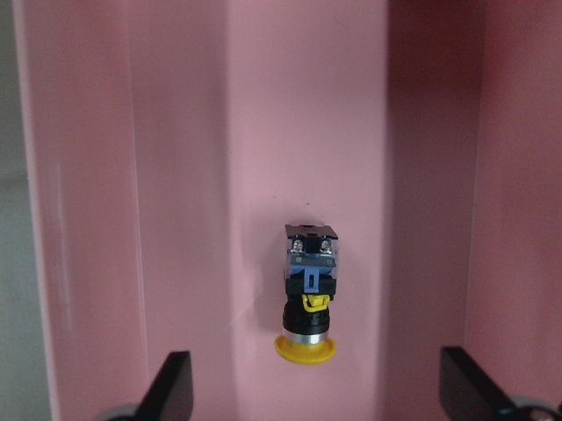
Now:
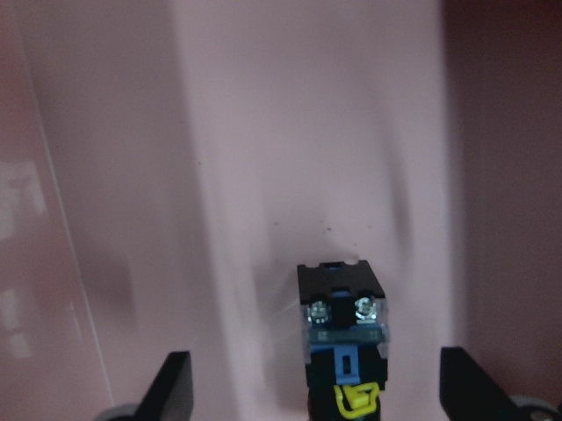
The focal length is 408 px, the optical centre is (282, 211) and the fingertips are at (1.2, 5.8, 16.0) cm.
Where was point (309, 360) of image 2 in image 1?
[289, 276]
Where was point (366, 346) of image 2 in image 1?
[324, 270]
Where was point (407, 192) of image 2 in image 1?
[358, 184]
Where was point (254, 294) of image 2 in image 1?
[254, 243]
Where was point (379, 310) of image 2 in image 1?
[334, 247]
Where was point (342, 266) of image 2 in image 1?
[313, 226]
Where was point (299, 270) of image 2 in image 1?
[286, 227]
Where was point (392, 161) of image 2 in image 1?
[351, 165]
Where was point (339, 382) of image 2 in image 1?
[305, 292]
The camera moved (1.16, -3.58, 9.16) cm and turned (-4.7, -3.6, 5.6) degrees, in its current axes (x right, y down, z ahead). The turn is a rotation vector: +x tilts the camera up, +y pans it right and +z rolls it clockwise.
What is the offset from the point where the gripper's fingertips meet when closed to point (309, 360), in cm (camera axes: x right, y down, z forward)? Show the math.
In image 1: (289, 276)
Lens distortion: small
Corrected for the turn = (289, 276) rotated by (4.7, 3.6, -5.6) degrees = (319, 240)
Disparity in y = 240 − 360 = -120 px
Pixels from centre = 240 − 211 = 29 px
Depth = (focal length × move down − pixels from centre × move ahead) ÷ disparity = (408 × (-3.58) − 29 × 9.16) ÷ (-120) = (-1460.64 − 265.64) ÷ (-120) = -1726.28 ÷ (-120) = 14.4 cm
Right of the camera = (x − centre x) × depth ÷ focal length = (309 − 282) × 14.4 ÷ 408 = 1.0 cm
Down from the camera = (y − centre y) × depth ÷ focal length = (360 − 211) × 14.4 ÷ 408 = 5.3 cm
Offset = (right, down, depth) − fingertips = (1.0, 5.3, 14.4) − (1.2, 5.8, 16.0) = (-0.2, -0.5, -1.6) cm
Between the fingers? yes
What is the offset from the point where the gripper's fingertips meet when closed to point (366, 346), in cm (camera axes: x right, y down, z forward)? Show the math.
In image 1: (324, 270)
Lens distortion: small
Corrected for the turn = (324, 270) rotated by (4.7, 3.6, -5.6) degrees = (354, 231)
Disparity in y = 231 − 346 = -115 px
Pixels from centre = 231 − 211 = 20 px
Depth = (focal length × move down − pixels from centre × move ahead) ÷ disparity = (408 × (-3.58) − 20 × 9.16) ÷ (-115) = (-1460.64 − 183.2) ÷ (-115) = -1643.84 ÷ (-115) = 14.3 cm
Right of the camera = (x − centre x) × depth ÷ focal length = (366 − 282) × 14.3 ÷ 408 = 2.9 cm
Down from the camera = (y − centre y) × depth ÷ focal length = (346 − 211) × 14.3 ÷ 408 = 4.7 cm
Offset = (right, down, depth) − fingertips = (2.9, 4.7, 14.3) − (1.2, 5.8, 16.0) = (1.7, -1.1, -1.7) cm
Between the fingers? maybe
